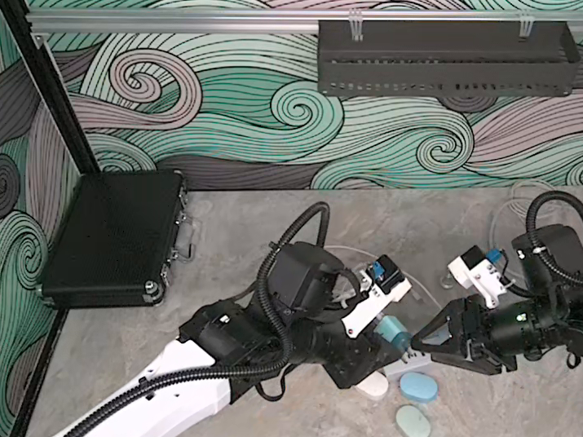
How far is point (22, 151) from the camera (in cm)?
100.1
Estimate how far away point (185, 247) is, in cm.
114.3
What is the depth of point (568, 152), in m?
1.21
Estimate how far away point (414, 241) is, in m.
1.16
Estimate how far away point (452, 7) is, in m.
0.97
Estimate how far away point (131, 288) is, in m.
1.03
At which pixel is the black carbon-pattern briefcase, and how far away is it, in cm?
(119, 234), 109.1 cm
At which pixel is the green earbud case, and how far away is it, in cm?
(411, 421), 90.4 cm
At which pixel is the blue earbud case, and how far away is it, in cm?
(417, 386), 93.1 cm
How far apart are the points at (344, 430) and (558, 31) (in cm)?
72.1
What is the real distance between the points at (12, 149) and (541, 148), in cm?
96.9
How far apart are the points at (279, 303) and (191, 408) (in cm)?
12.9
